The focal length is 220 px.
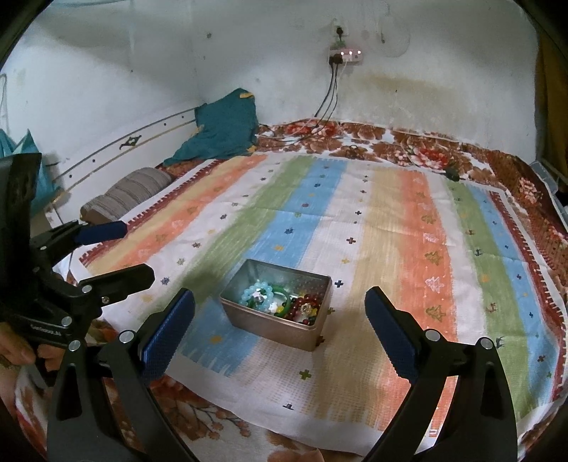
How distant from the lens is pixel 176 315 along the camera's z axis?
0.09m

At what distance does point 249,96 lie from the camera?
43.14 inches

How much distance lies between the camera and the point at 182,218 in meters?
0.59

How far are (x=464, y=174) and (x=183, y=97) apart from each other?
1580 mm

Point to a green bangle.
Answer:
[280, 290]

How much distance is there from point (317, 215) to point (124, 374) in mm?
511

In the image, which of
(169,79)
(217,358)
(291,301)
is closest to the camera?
(217,358)

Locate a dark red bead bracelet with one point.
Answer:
(302, 307)

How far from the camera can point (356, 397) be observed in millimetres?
202

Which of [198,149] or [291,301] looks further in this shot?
[198,149]

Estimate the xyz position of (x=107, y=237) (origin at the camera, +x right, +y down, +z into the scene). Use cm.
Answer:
(-17.8, 0.6, 16.8)

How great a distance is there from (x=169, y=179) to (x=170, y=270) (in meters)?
0.55

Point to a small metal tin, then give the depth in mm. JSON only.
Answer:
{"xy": [245, 313], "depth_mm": 276}

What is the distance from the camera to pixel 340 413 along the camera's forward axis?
0.19 meters

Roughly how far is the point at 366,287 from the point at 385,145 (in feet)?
2.49

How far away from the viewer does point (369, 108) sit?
90.0 cm

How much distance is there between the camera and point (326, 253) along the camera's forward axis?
0.43 meters

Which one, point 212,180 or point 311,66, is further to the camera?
point 311,66

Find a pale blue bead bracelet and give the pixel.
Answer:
(255,291)

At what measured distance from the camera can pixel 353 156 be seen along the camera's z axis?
0.83 meters

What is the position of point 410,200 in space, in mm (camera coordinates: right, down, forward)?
(365, -92, 551)
